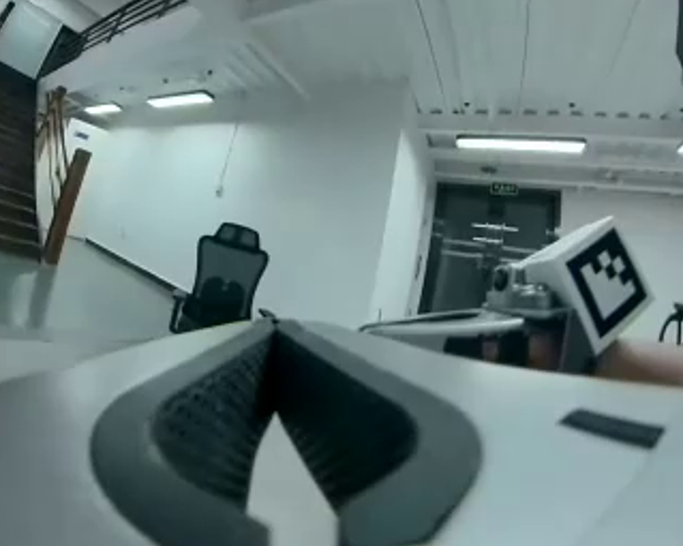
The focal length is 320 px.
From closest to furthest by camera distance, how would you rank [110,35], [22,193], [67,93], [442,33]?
[442,33]
[22,193]
[110,35]
[67,93]

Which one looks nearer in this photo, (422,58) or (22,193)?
(422,58)

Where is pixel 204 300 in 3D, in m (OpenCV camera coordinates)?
(-0.927, 0.228, 2.171)

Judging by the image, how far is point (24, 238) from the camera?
2514mm

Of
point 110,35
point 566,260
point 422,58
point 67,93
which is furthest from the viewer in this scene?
point 67,93

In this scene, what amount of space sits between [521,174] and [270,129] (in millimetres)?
3423

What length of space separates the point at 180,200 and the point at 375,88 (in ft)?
8.811

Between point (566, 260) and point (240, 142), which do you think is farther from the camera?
point (240, 142)

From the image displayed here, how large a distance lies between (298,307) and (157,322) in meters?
1.210

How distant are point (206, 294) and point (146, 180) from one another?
9.502 feet

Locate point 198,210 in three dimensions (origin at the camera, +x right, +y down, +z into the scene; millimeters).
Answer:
(-1674, -667, 3520)

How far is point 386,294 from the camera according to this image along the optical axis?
3.092 m

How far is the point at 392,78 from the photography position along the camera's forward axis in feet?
8.849

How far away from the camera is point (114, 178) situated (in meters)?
4.252

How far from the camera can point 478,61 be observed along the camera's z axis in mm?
2234

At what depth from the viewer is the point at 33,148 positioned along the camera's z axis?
3034 mm

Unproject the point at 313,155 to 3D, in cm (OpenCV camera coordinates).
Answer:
(-24.8, -111.7, 296.7)

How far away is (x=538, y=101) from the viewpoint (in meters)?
2.681

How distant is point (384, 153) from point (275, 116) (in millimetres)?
1346

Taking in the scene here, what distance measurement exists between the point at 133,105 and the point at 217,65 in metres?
2.716

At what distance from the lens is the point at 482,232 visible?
4.936 meters

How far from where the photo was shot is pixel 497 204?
4.862 metres

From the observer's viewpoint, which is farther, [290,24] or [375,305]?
[375,305]
